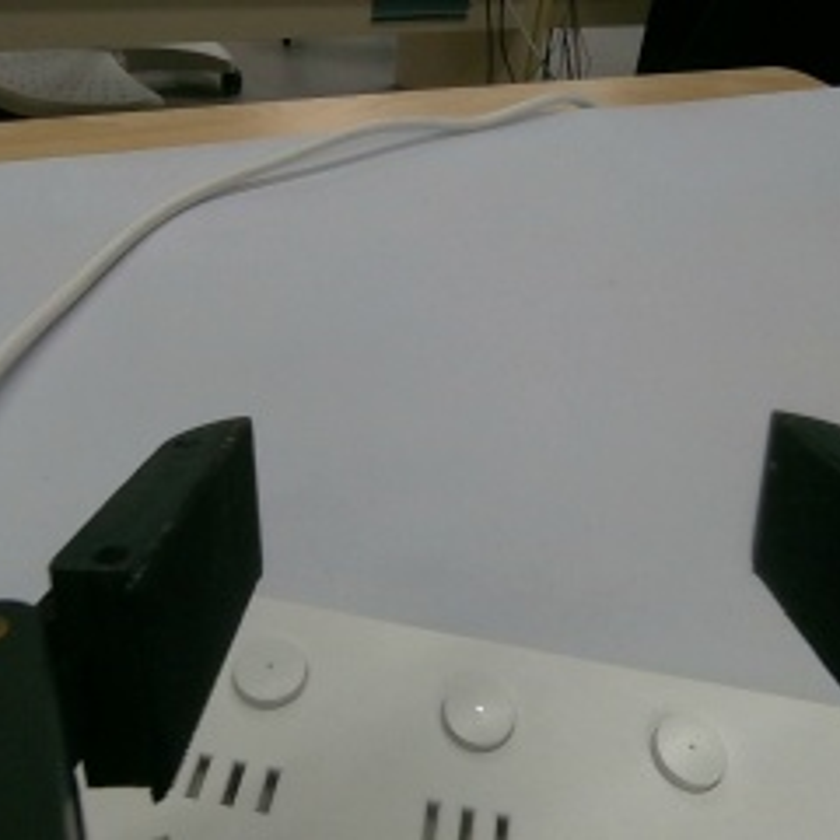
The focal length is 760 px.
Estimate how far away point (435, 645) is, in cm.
16.0
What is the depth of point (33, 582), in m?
0.194
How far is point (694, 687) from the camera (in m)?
0.159
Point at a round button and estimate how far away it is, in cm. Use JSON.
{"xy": [271, 666], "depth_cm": 15.0}
